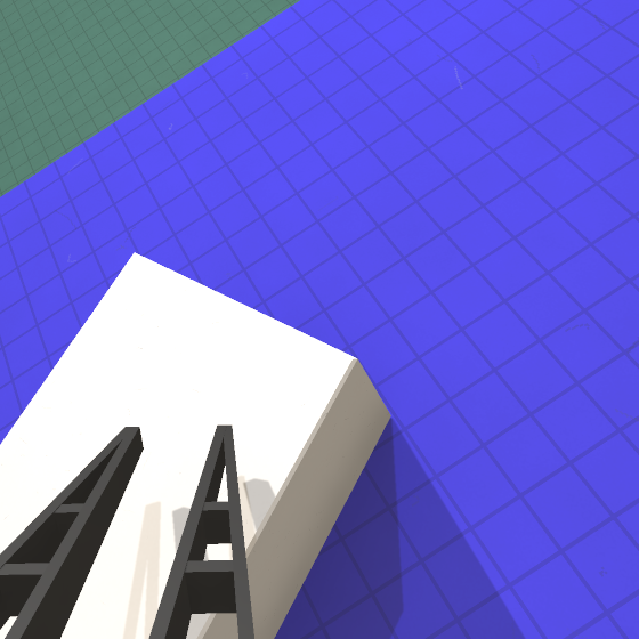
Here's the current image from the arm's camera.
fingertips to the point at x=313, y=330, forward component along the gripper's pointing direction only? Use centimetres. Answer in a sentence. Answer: Depth-wise, along the approach, the point at x=313, y=330 lies in front of the fingers by 8.3 centimeters.
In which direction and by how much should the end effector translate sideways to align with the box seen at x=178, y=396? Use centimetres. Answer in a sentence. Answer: I need to move sideways to line up with the box seen at x=178, y=396, and the move is 0.4 centimeters to the left.
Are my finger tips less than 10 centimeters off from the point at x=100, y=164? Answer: no
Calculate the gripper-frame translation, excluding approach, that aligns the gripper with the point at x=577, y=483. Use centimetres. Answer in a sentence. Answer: To point right at the point at x=577, y=483, I need to shift 10.6 centimeters to the right and 3.6 centimeters down.
